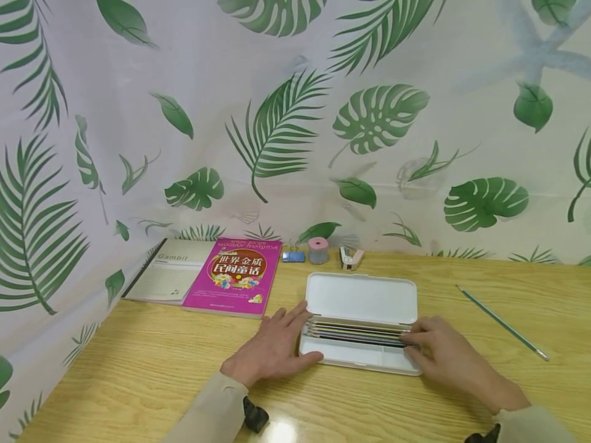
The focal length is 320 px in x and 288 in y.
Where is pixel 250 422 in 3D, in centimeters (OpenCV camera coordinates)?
(-6.2, 30.3, 43.2)

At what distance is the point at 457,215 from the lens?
0.651 meters

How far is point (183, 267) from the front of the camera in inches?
28.36

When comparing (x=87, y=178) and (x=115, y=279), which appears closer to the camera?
(x=87, y=178)

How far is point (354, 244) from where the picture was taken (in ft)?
2.442

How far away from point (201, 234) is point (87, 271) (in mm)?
326

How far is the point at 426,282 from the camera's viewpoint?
675 millimetres

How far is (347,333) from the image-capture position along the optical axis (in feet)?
1.862

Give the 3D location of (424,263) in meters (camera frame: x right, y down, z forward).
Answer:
(0.285, 0.102, 0.722)

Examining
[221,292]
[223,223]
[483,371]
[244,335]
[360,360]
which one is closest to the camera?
[483,371]

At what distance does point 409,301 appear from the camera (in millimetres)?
594

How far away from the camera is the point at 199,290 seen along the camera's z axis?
65.6 centimetres

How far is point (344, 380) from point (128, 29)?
0.665 metres

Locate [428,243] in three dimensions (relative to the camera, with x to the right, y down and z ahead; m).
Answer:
(0.291, 0.054, 0.715)

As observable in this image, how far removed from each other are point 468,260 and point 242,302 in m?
0.506

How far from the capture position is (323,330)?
57.5cm

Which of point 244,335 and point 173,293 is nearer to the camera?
point 244,335

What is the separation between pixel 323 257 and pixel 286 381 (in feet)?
0.966

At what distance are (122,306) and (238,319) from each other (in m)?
0.254

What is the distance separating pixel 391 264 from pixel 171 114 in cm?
55.7

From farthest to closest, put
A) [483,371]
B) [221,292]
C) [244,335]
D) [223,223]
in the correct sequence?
[223,223] > [221,292] > [244,335] > [483,371]

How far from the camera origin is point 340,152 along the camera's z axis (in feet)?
1.852

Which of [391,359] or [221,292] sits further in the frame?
[221,292]
